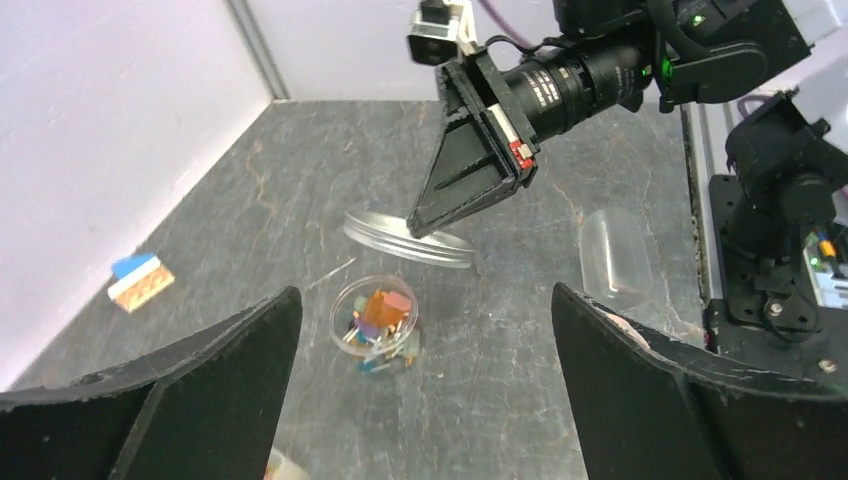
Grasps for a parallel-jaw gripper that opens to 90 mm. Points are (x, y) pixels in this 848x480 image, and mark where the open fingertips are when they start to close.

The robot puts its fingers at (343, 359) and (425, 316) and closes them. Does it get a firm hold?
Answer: Yes

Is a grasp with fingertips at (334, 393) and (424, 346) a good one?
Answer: No

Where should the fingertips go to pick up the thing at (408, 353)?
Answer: [[342, 356], [423, 313]]

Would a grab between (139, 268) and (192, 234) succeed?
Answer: No

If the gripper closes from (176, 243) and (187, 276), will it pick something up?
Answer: No

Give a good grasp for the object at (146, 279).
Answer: [[110, 306], [169, 259]]

